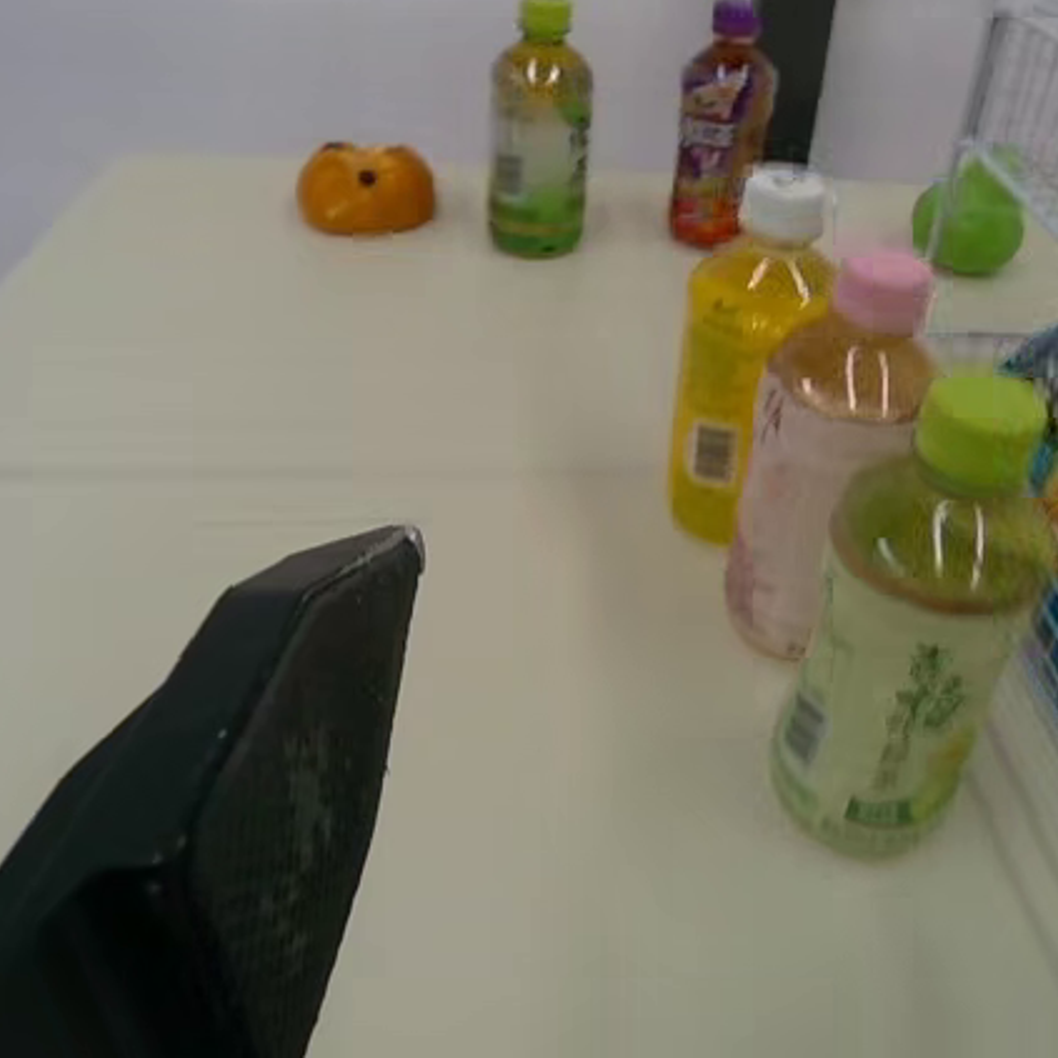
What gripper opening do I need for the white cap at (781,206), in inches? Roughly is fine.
1 in

